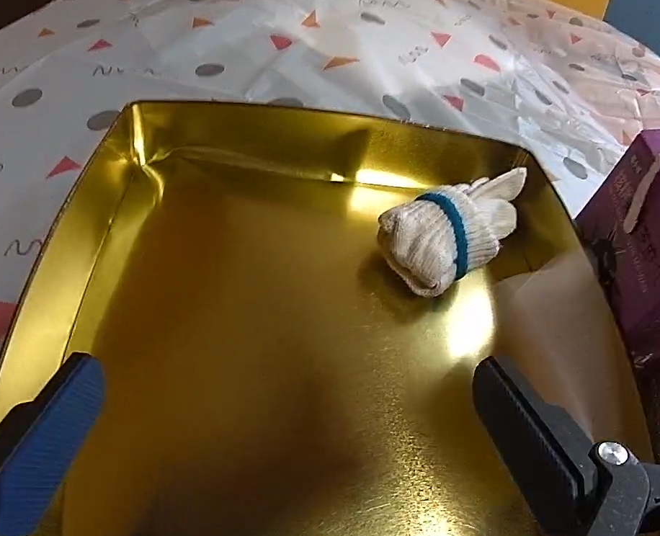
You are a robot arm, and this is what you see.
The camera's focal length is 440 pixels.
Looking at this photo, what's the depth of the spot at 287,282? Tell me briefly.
Maybe 24.4 centimeters.
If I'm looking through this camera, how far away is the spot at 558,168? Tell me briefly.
About 38.4 centimeters.
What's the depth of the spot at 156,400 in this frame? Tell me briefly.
About 18.8 centimeters.
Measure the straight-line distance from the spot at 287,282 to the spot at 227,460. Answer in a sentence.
It comes to 10.4 centimeters.
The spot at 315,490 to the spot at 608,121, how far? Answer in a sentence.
It comes to 64.1 centimeters.
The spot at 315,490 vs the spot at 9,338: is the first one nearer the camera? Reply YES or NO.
NO.
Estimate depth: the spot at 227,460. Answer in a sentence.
It's 17.9 centimeters away.
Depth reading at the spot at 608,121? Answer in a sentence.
The camera is 54.3 centimeters from the spot at 608,121.
